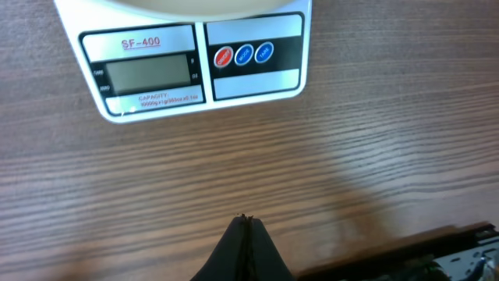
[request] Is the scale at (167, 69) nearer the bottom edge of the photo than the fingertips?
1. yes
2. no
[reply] 2
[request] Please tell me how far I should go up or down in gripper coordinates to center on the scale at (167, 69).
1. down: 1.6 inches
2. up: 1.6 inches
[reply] 2
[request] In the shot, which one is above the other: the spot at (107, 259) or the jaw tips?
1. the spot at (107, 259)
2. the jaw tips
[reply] 2
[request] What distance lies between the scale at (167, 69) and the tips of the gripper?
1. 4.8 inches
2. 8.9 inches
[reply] 1
